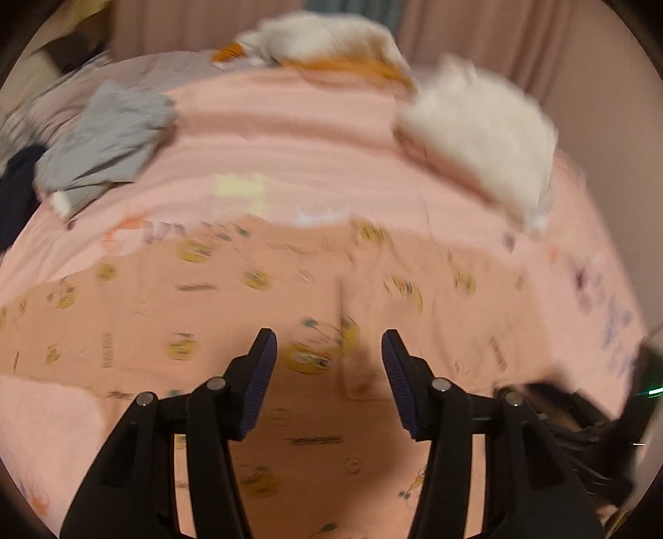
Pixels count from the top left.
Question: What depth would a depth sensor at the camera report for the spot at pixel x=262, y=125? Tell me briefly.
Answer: Depth: 332 millimetres.

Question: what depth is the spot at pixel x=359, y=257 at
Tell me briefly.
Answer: 231 millimetres, roughly.

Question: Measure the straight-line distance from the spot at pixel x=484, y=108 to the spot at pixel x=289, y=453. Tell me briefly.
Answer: ~467 millimetres

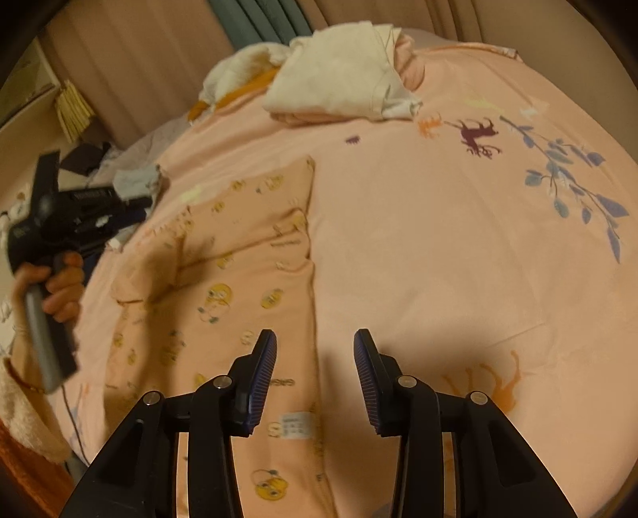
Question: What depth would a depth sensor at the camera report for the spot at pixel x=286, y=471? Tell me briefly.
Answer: Depth: 126 millimetres.

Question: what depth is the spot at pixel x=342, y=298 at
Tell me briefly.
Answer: 197 millimetres, roughly.

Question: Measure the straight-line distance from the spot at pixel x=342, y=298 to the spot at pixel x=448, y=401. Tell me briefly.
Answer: ~132 millimetres

